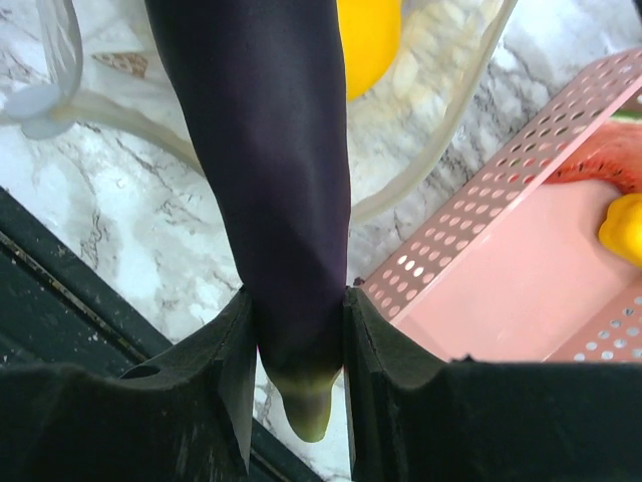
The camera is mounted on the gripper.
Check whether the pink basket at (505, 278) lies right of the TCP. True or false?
True.
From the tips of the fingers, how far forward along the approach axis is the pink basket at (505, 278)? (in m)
0.114 m.
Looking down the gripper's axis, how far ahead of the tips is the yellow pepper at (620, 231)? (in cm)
12.6 cm.
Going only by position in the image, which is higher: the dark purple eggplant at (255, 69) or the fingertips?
The dark purple eggplant at (255, 69).
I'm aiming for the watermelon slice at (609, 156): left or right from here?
Right.
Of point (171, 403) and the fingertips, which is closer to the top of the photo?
The fingertips.
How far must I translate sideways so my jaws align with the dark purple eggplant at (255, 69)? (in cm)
1.0 cm left.
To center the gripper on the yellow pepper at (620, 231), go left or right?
Right.
